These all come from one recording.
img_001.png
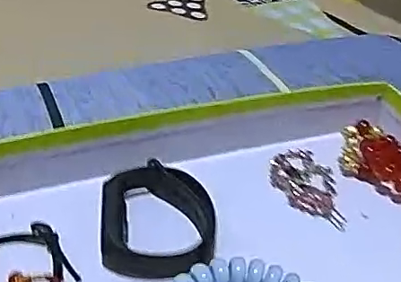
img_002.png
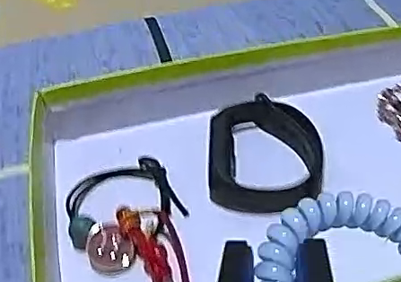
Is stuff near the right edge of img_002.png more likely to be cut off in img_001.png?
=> No
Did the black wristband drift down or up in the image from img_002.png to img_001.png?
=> Down
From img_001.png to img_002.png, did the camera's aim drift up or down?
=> Down
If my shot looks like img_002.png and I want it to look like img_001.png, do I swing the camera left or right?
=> Right
